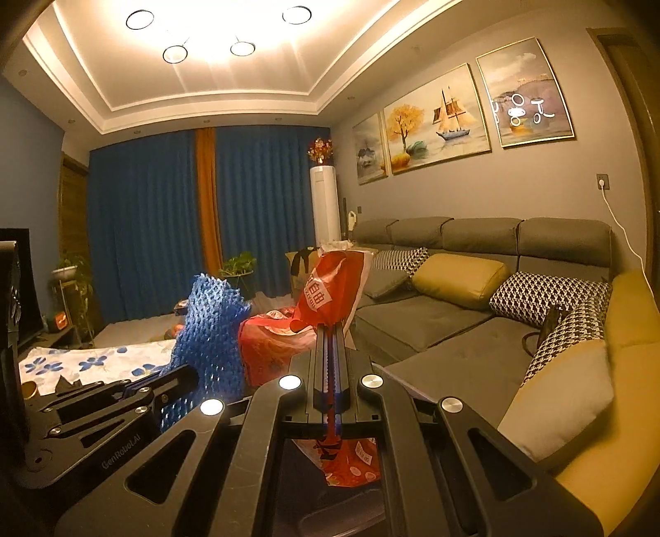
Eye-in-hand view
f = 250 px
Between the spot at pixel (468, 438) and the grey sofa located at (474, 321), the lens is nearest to the spot at pixel (468, 438).
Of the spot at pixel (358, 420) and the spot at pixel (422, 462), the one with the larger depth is the spot at pixel (358, 420).
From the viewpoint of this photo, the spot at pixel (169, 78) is 68.1 in away.
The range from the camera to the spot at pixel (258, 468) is 1.8 in.
